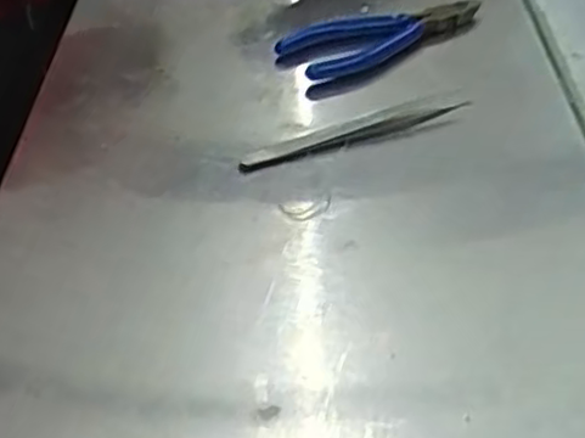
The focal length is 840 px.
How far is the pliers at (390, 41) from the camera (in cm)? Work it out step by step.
Opposite edges: (274, 51), (481, 4)
Actual size across the line of sight: about 13.2 cm
Size in the image = sqrt((481 - 274)^2 + (51 - 4)^2) = 212 px
Distance = focal length * actual size / size in the image = 840 * 13.2 / 212 = 52.3 cm
